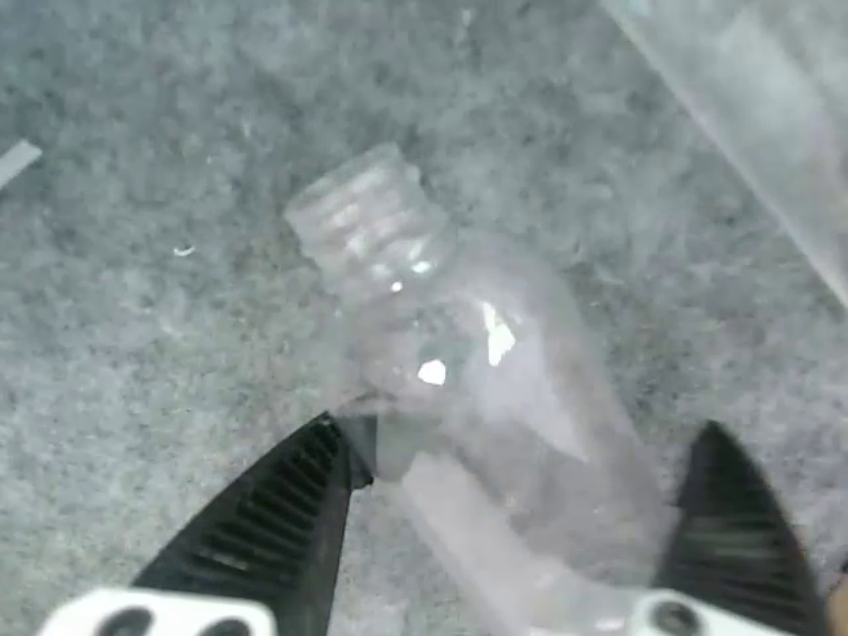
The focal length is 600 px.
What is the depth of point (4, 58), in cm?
10.3
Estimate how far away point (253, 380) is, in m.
0.127
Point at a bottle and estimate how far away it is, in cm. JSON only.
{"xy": [510, 456], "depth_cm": 12.5}
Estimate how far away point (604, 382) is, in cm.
12.5
